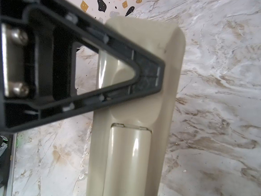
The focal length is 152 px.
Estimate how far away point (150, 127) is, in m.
0.086
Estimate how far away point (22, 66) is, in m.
0.071
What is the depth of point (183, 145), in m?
0.202
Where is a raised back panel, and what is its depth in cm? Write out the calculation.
Position in the image: (126, 165)
Edge pixels: (104, 176), (145, 181)
Apparent span = √((145 - 104)² + (181 - 176)²) = 41 px
Actual span ≈ 2.3 cm
Distance from the camera = focal length · actual span / apparent span = 152 · 2.3 / 41 = 8.5 cm
